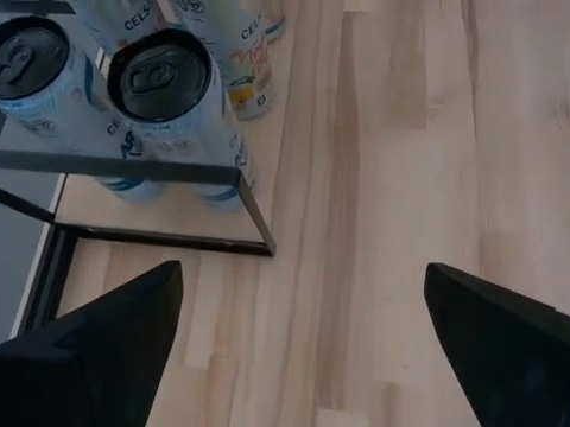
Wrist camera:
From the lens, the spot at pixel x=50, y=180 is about 35 centimeters away.
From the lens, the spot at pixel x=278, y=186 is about 38 centimeters away.
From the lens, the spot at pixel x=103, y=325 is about 7 centimeters away.
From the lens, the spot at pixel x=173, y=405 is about 32 centimeters away.
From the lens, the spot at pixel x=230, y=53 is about 27 centimeters away.
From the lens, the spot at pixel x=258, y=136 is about 35 centimeters away.
